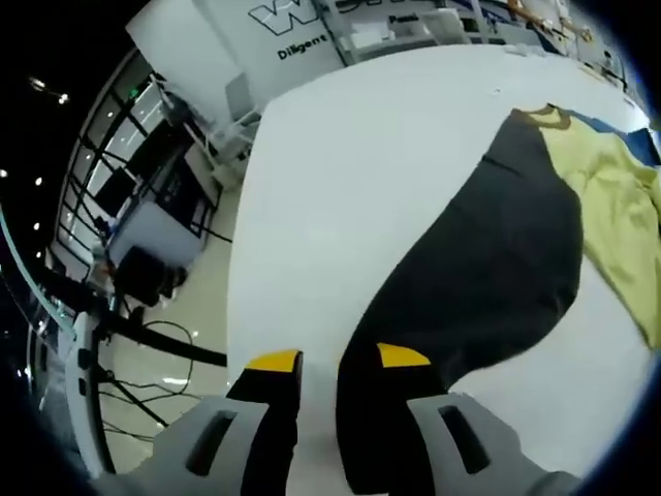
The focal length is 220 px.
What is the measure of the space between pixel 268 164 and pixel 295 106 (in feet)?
0.926

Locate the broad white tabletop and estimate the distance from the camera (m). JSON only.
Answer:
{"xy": [394, 176], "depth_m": 0.210}

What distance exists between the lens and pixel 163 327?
1.446 metres

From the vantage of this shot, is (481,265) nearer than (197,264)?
Yes

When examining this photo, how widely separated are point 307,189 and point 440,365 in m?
0.223

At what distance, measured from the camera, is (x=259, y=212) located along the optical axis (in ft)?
0.878

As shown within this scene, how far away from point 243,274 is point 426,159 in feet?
0.755

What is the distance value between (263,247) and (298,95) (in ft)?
1.937

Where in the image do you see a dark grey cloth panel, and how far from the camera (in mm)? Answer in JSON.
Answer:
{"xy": [485, 279], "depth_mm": 116}

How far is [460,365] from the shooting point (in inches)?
3.90

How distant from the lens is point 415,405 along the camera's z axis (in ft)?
0.182

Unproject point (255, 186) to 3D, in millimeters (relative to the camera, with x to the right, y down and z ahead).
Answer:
(-122, -94, 313)

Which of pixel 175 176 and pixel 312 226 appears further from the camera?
pixel 175 176

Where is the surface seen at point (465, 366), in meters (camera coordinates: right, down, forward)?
(0.076, 0.070, 0.098)

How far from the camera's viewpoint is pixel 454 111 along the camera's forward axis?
9.35 inches

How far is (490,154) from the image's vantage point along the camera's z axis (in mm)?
172

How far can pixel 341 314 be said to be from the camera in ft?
0.511

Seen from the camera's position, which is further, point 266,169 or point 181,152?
point 181,152

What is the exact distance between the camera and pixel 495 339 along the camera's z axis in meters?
0.094
